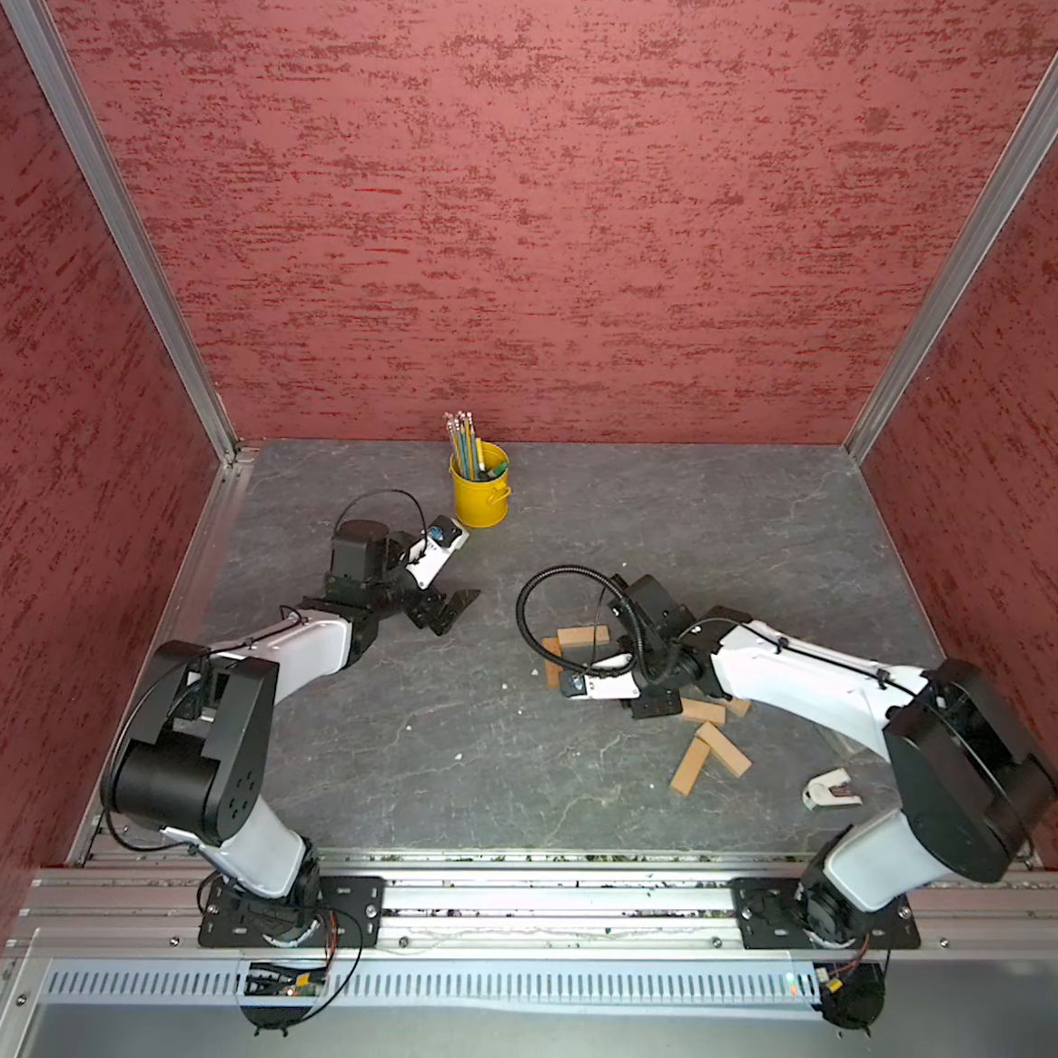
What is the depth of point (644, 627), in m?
0.729
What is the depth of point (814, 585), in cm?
105.3
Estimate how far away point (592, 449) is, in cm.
124.3
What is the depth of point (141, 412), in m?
0.986
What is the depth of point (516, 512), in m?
1.143
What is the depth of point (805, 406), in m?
1.200
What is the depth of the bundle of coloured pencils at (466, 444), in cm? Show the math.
Actual size ≈ 11.3 cm
Endpoints: (460, 409), (473, 479)
Size in pixels = √((473 − 460)² + (479 − 409)²) = 71 px
Focal length ≈ 660 px
Depth = focal length × actual size / size in pixels = 660 × 11.3 / 71 = 105.0 cm
